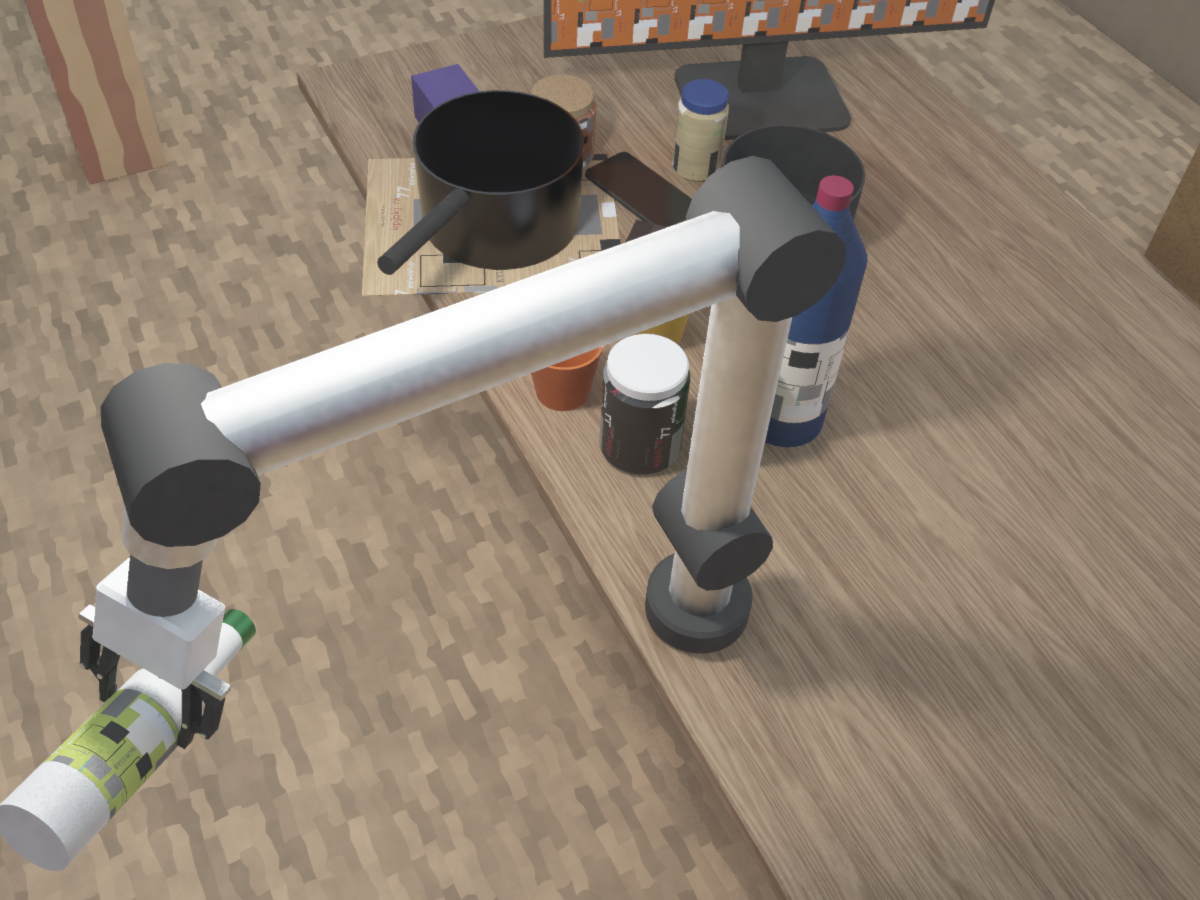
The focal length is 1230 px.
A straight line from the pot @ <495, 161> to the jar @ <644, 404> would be 54 centimeters long.
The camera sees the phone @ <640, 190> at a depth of 156 centimeters.
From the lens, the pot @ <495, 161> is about 158 centimeters away.
